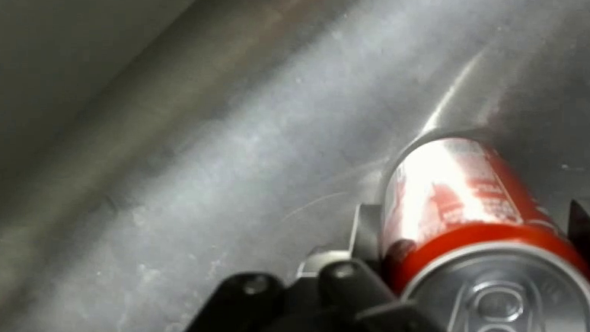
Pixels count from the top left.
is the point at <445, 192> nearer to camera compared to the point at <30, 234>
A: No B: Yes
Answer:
B
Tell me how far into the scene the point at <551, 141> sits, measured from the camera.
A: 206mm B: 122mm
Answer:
A
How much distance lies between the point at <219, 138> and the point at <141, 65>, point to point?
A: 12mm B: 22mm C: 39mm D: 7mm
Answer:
C
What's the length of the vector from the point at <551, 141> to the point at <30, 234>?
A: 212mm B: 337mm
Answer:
A
